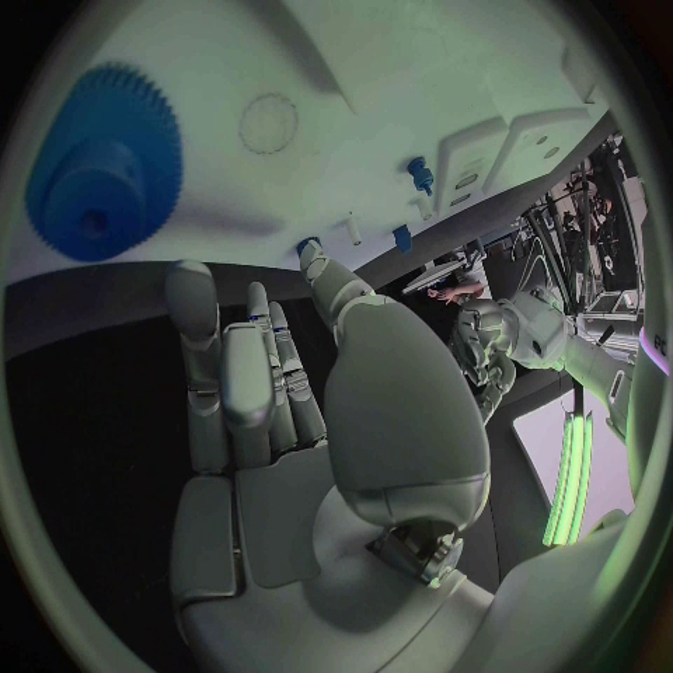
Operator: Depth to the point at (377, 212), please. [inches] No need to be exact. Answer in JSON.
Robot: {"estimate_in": 6}
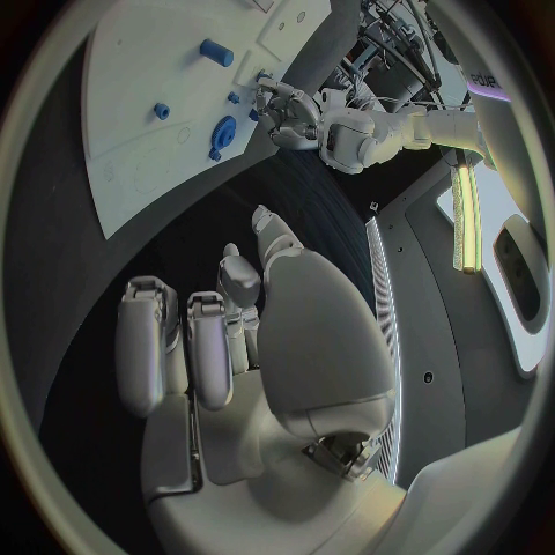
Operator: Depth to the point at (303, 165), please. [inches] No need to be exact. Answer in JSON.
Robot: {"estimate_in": 74}
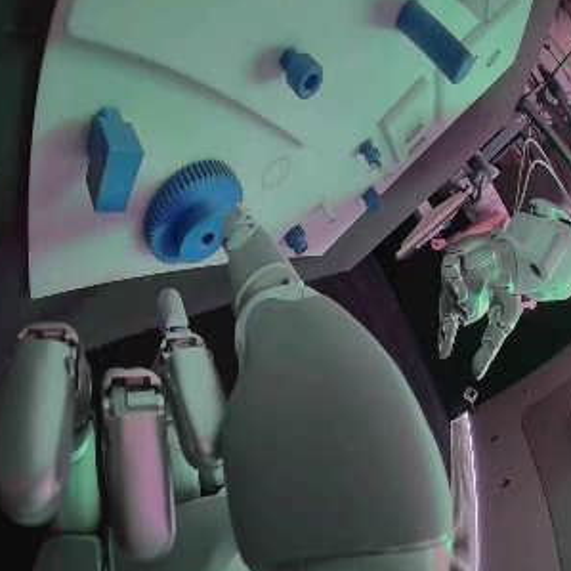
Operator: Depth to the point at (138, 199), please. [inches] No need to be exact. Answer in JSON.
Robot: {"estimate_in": 4}
